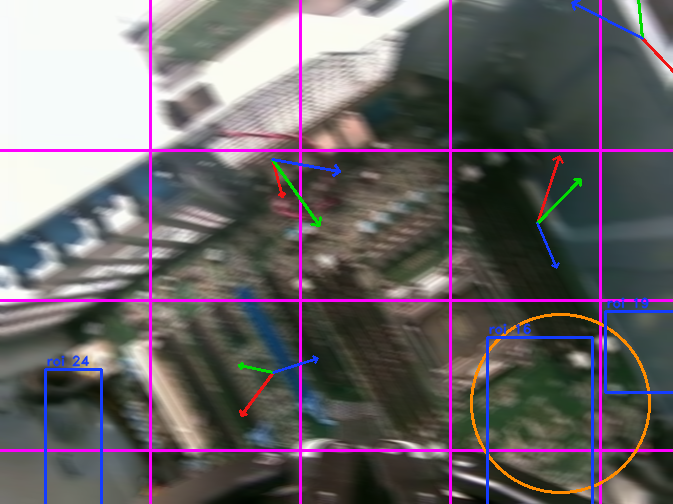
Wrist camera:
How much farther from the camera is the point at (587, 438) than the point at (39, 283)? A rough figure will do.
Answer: 11 cm.
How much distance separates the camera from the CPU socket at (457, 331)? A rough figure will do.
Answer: 29 cm.
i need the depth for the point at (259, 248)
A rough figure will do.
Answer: 29 cm.
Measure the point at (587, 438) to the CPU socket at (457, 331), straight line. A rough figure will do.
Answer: 12 cm.
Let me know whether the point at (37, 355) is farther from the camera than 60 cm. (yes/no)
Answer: No.
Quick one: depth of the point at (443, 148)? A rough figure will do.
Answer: 29 cm.
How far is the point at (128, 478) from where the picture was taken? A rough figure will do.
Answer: 27 cm.
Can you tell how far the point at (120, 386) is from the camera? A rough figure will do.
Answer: 29 cm.
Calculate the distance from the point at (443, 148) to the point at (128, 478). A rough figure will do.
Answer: 31 cm.
